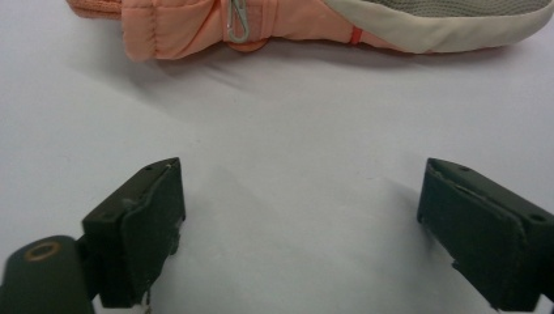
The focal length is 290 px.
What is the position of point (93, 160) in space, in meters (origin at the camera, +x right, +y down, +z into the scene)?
(-0.075, 0.001, 0.116)

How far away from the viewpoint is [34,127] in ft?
0.403

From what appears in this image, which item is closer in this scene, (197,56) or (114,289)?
(114,289)

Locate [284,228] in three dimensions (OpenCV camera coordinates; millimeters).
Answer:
(3, 26, 104)

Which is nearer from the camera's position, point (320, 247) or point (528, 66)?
point (320, 247)

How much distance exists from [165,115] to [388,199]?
3.97 inches

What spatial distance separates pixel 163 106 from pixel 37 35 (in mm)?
87

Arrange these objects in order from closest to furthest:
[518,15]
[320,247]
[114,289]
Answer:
[114,289] → [320,247] → [518,15]

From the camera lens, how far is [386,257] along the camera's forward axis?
99 mm

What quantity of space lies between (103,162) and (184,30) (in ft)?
0.212

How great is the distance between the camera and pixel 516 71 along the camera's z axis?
0.463 feet

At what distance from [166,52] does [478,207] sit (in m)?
0.126

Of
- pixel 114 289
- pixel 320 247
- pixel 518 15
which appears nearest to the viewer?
pixel 114 289

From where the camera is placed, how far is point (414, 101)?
0.432ft

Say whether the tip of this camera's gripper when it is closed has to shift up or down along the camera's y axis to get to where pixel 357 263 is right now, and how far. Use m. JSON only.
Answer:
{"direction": "down", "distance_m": 0.030}

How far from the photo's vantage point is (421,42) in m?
0.130

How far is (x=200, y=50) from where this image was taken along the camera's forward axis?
13.3 cm

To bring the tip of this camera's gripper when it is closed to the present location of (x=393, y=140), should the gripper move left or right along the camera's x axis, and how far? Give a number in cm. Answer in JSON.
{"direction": "right", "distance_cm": 4.2}

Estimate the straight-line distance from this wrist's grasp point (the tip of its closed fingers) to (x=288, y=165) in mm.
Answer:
6

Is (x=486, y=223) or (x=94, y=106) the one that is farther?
(x=94, y=106)

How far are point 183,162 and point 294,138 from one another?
0.155 feet

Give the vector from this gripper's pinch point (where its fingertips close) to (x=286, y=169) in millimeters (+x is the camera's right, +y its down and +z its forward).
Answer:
(-5, -1, 3)

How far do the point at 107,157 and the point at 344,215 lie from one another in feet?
0.322

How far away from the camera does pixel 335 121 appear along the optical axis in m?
0.126

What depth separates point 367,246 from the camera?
0.101 m

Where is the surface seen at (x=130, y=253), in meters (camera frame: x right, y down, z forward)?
(-0.031, 0.021, 0.060)

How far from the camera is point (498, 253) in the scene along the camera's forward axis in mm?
61
